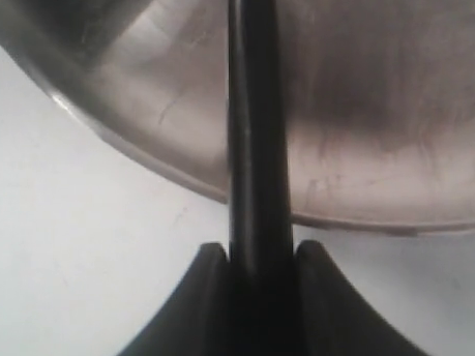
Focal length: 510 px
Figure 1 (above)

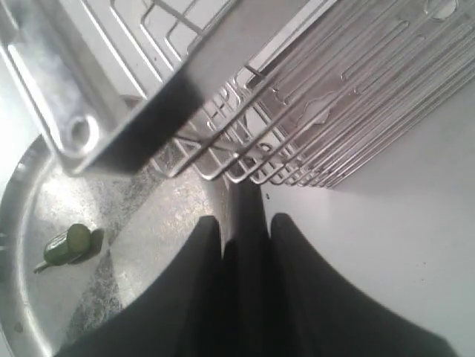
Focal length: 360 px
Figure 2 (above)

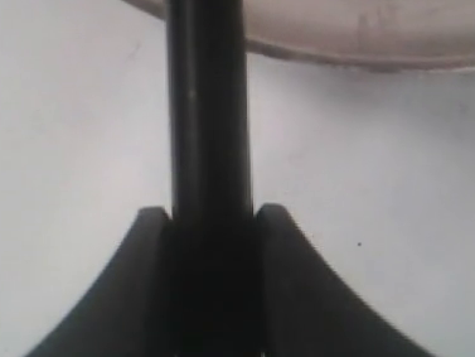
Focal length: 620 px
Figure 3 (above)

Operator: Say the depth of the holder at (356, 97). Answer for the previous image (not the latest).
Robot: 25.6 cm
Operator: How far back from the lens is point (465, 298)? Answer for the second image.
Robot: 22.0 cm
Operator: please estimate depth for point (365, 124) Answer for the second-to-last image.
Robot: 25.3 cm
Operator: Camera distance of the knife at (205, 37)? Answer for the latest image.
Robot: 9.9 cm
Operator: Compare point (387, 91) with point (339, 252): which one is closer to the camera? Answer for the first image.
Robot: point (387, 91)
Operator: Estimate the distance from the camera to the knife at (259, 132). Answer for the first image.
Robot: 10.6 cm
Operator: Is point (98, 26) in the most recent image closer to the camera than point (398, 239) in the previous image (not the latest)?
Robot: yep
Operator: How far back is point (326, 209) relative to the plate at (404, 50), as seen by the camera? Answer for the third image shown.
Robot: 6.1 cm
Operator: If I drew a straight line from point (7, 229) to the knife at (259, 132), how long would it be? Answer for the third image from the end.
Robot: 10.9 cm
